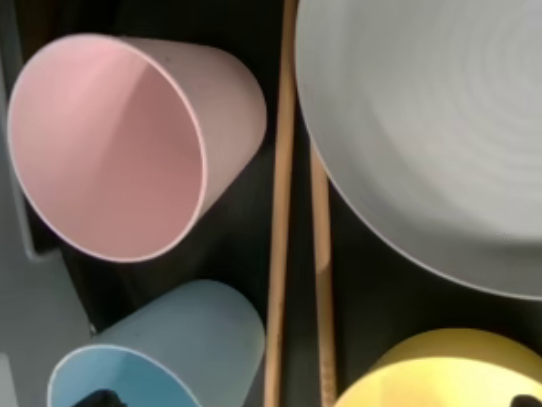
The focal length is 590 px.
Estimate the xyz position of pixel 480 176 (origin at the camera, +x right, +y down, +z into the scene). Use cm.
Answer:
(8.7, -1.1, 23.9)

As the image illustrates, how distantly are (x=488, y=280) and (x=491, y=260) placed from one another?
10 mm

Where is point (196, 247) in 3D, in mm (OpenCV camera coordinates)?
(-37, 22, 301)

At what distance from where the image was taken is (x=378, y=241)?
0.265 m

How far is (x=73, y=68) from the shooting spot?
0.685ft

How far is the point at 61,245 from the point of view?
30.8 centimetres

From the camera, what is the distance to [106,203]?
0.234 m

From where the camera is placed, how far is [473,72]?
0.227 meters

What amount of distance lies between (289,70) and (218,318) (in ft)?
0.375

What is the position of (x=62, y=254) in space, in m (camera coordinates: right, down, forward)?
(-0.106, 0.026, 0.310)

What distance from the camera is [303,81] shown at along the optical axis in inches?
9.31

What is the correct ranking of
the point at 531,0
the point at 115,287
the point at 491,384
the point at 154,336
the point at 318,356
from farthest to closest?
the point at 115,287, the point at 318,356, the point at 491,384, the point at 154,336, the point at 531,0

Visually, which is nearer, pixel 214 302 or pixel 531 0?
pixel 531 0

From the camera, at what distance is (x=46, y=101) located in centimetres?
21.3

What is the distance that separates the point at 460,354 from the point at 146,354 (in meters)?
0.119

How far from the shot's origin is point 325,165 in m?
0.244

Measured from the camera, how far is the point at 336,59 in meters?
0.240

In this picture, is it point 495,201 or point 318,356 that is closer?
point 495,201

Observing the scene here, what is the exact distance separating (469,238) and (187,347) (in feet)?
0.413

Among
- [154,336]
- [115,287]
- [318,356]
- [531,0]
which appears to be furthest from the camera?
[115,287]

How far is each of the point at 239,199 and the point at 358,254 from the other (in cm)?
6.2

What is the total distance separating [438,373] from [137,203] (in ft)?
0.516

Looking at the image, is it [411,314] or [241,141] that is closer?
[241,141]
